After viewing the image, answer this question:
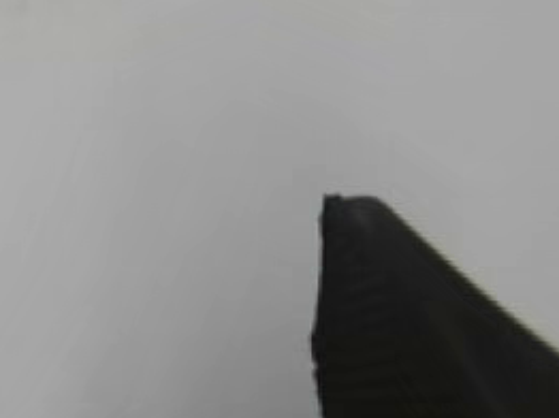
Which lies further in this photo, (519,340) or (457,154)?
(457,154)

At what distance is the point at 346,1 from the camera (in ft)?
1.480

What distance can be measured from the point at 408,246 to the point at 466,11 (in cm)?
36.4

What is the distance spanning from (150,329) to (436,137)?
138 mm

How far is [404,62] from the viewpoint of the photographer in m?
0.438

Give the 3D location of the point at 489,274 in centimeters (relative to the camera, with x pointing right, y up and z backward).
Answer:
(7.3, -2.2, -39.6)

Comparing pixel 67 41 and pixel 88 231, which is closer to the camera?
pixel 88 231

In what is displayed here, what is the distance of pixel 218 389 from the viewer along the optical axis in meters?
0.360

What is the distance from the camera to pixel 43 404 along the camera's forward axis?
34.9 cm

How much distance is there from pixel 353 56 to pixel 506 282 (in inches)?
4.25

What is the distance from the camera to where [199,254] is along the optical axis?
1.256ft

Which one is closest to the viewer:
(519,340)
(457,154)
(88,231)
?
(519,340)

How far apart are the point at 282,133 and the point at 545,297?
109 mm

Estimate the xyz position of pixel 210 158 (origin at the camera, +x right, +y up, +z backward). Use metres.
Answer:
(-0.026, 0.019, -0.403)

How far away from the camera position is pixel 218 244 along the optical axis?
386 mm

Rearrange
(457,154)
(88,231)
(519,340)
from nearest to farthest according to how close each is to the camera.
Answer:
(519,340) → (88,231) → (457,154)

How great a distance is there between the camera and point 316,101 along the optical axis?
423 millimetres

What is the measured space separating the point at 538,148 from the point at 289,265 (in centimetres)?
11.3

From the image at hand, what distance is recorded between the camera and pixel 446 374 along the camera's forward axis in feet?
0.289

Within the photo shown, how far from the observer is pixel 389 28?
17.55 inches

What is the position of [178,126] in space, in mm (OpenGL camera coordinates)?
(-39, 31, -408)

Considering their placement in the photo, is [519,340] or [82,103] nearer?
[519,340]

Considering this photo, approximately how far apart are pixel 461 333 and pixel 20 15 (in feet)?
1.194
